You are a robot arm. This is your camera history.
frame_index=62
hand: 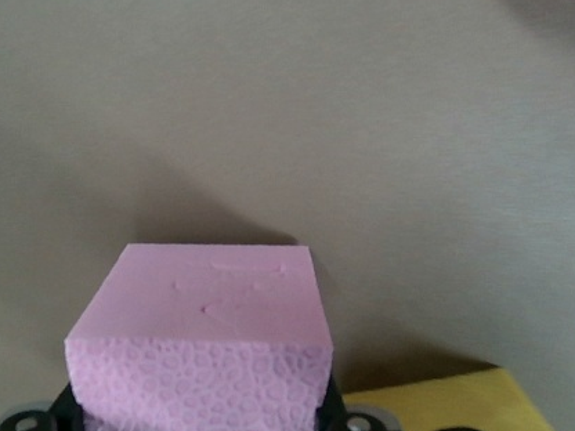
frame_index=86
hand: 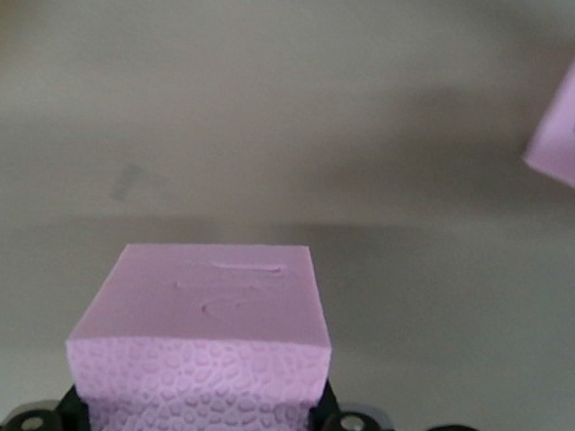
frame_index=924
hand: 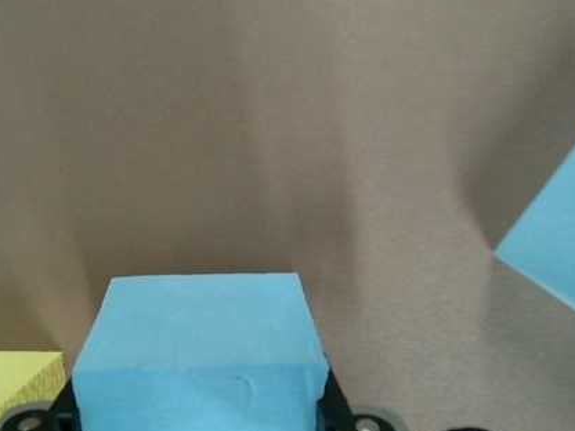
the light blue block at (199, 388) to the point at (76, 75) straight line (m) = 0.12
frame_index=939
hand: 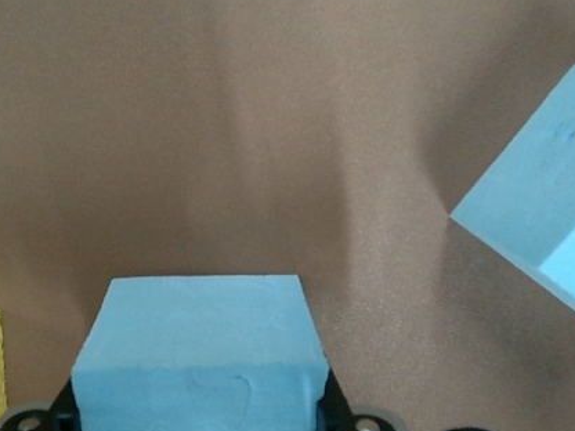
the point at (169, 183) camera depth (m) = 0.17
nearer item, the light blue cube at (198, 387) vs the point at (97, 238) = light blue cube at (198, 387)
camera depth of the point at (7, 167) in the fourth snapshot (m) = 0.17
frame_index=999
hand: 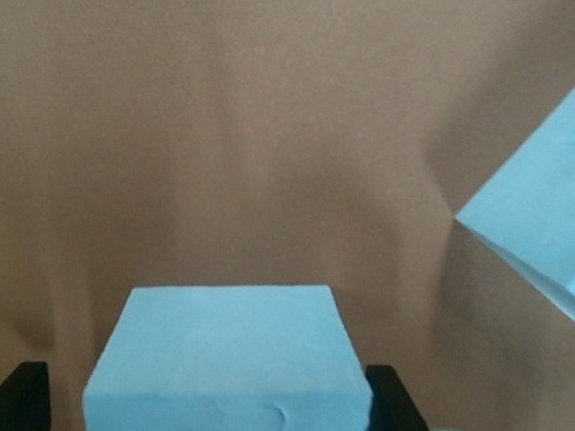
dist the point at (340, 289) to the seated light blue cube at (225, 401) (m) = 0.07
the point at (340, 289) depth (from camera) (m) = 0.17
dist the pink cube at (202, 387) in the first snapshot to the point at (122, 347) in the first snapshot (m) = 0.02
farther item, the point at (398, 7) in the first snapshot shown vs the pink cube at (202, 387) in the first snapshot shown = point at (398, 7) in the first snapshot shown
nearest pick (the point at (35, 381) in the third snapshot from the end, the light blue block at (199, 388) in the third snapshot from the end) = light blue block at (199, 388) in the third snapshot from the end
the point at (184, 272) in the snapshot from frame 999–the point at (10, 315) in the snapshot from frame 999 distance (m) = 0.06
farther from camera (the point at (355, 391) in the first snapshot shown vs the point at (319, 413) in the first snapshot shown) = point at (355, 391) in the first snapshot shown
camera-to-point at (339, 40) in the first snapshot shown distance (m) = 0.16
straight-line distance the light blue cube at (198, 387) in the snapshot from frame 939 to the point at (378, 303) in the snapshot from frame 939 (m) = 0.08
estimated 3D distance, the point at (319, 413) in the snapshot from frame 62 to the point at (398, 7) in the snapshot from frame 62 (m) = 0.12
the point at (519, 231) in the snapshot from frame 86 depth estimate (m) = 0.28
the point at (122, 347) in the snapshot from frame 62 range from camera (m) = 0.12
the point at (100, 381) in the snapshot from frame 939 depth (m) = 0.12
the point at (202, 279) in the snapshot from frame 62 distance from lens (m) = 0.15
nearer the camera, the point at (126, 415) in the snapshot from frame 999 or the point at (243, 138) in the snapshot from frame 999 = point at (126, 415) in the snapshot from frame 999
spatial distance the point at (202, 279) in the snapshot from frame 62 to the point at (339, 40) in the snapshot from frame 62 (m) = 0.08
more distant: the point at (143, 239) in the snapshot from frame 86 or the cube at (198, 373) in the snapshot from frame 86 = point at (143, 239) in the snapshot from frame 86
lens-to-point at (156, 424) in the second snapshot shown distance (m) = 0.13
